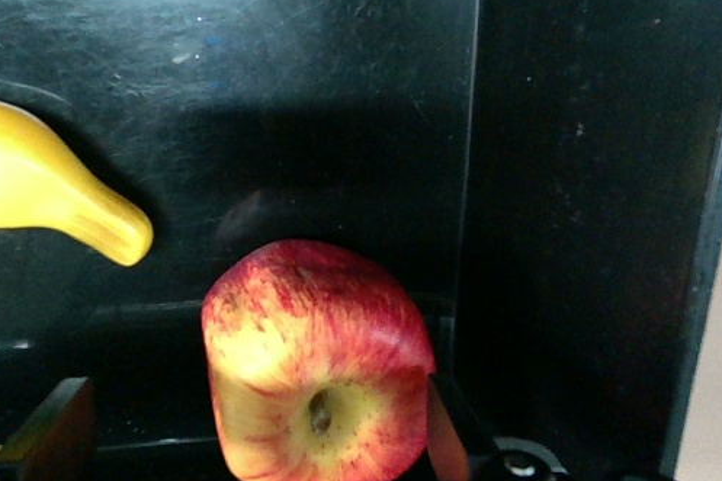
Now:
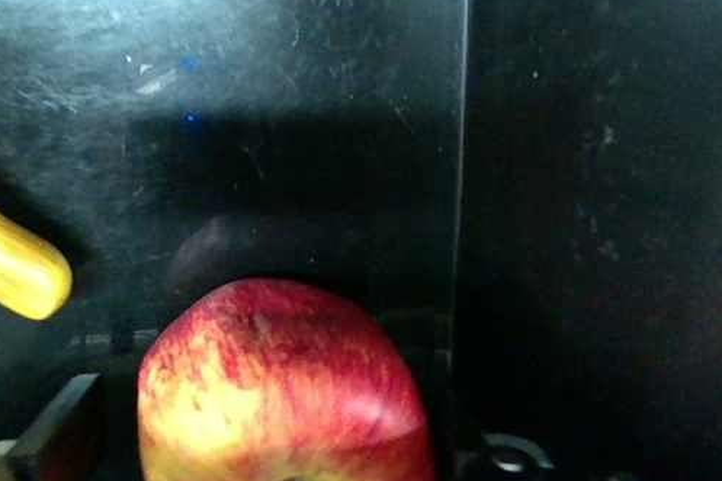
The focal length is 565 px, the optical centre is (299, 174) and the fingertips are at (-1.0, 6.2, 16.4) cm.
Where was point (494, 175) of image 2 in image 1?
[494, 159]
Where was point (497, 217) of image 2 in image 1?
[500, 194]
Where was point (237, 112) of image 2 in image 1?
[283, 102]
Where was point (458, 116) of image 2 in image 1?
[467, 110]
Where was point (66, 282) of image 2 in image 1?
[149, 236]
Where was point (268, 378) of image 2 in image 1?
[314, 309]
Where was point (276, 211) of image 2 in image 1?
[312, 185]
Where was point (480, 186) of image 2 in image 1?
[482, 168]
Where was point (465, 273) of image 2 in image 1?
[468, 241]
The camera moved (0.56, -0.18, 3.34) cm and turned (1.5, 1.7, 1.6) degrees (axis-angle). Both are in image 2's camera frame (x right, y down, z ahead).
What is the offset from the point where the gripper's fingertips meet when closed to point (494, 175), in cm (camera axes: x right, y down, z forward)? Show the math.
Match in image 1: (494, 159)
Lens distortion: small
Corrected for the turn = (494, 159) rotated by (-1.5, -1.7, -1.6) degrees = (475, 169)
Parallax in x = 475 − 494 = -19 px
Pixels from centre = 475 − 299 = 176 px
Depth = (focal length × move right − pixels from centre × move ahead) ÷ parallax = (565 × 0.56 − 176 × 3.34) ÷ (-19) = (316.4 − 587.84) ÷ (-19) = -271.44 ÷ (-19) = 14.3 cm
Right of the camera = (x − centre x) × depth ÷ focal length = (494 − 299) × 14.3 ÷ 565 = 4.9 cm
Down from the camera = (y − centre y) × depth ÷ focal length = (175 − 174) × 14.3 ÷ 565 = 0.0 cm
Offset = (right, down, depth) − fingertips = (4.9, 0.0, 14.3) − (-1.0, 6.2, 16.4) = (5.9, -6.2, -2.1) cm
Is that point where the fingertips would close? no
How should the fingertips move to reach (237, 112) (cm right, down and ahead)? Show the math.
Match in image 1: (283, 102)
Lens distortion: small
Corrected for the turn = (283, 102) rotated by (-1.5, -1.7, -1.6) degrees = (264, 118)
Parallax in x = 264 − 237 = 27 px
Pixels from centre = 264 − 299 = -35 px
Depth = (focal length × move right − pixels from centre × move ahead) ÷ parallax = (565 × 0.56 − (-35) × 3.34) ÷ 27 = (316.4 − (-116.9)) ÷ 27 = 433.3 ÷ 27 = 16.0 cm
Right of the camera = (x − centre x) × depth ÷ focal length = (237 − 299) × 16.0 ÷ 565 = -1.8 cm
Down from the camera = (y − centre y) × depth ÷ focal length = (112 − 174) × 16.0 ÷ 565 = -1.8 cm
Offset = (right, down, depth) − fingertips = (-1.8, -1.8, 16.0) − (-1.0, 6.2, 16.4) = (-0.8, -8.0, -0.4) cm
Is that point where the fingertips would close? no
